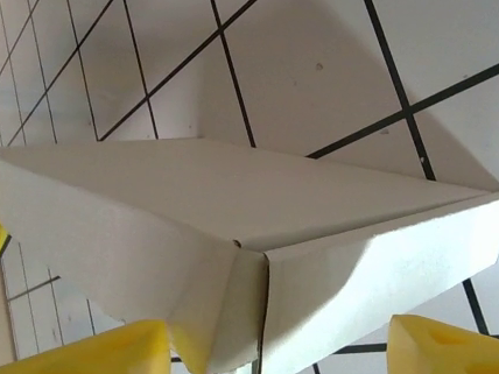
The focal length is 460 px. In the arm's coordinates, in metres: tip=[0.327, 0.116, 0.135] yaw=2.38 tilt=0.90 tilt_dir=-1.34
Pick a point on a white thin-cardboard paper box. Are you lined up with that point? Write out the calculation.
White thin-cardboard paper box: pixel (271, 258)
Where the gripper would land if lowered straight down: (404, 292)
Error right in the picture: about -0.002 m
Error up in the picture: about 0.017 m
Picture right, in the arm's axes = (cos(yaw), sin(yaw)) = (cos(2.38), sin(2.38)) = (-0.724, 0.690)
Picture up, in the arm's axes = (-sin(yaw), cos(yaw)) = (-0.690, -0.724)
Move = error right * picture right + error up * picture up = -0.002 * (-0.724, 0.690) + 0.017 * (-0.690, -0.724) = (-0.010, -0.014) m
New position = tip + move = (0.327, 0.116) + (-0.010, -0.014) = (0.317, 0.102) m
Distance to move = sqrt((-0.010)^2 + (-0.014)^2) = 0.017 m
Lined up (within 0.02 m)? 0.017 < 0.02, so yes
